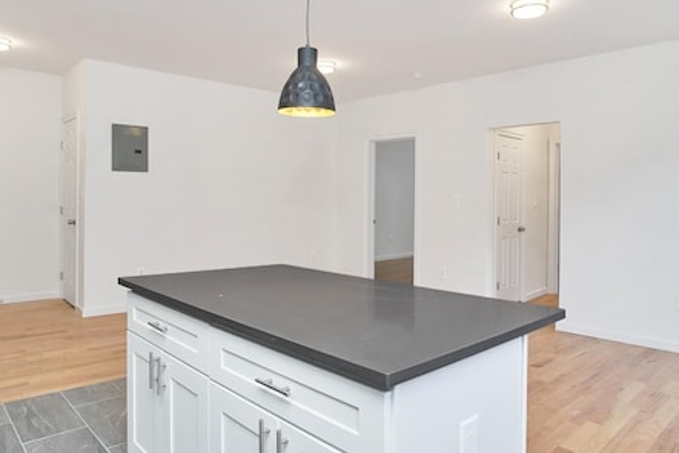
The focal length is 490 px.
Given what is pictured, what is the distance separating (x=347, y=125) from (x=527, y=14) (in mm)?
3489

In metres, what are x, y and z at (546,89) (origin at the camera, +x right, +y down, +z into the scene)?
(1.92, -1.28, 4.49)

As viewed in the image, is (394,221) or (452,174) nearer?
(452,174)

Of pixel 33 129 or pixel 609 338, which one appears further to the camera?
pixel 33 129

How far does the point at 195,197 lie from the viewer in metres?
5.31

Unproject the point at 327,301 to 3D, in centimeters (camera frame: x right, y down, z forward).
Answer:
(-4, 27, 176)

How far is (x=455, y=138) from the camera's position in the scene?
5.23 m

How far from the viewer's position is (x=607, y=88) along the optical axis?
13.5ft

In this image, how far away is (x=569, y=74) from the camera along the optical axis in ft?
14.2

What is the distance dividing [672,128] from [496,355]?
342cm

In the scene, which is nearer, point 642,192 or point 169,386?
point 169,386

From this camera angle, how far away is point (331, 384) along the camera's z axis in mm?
1190

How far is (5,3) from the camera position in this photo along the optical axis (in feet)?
10.3

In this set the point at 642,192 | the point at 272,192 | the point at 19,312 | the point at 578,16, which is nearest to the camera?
the point at 578,16

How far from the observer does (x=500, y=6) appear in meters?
3.14

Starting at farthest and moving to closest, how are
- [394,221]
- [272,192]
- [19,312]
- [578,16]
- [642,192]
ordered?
1. [394,221]
2. [272,192]
3. [19,312]
4. [642,192]
5. [578,16]

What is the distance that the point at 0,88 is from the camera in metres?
4.87

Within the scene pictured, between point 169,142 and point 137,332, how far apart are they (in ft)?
11.1

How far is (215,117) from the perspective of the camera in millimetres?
5410

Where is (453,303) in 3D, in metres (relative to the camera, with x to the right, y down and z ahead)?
(0.40, 0.27, 1.74)

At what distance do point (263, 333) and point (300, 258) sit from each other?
5.01 meters

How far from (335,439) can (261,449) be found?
30cm

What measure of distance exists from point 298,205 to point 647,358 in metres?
4.00
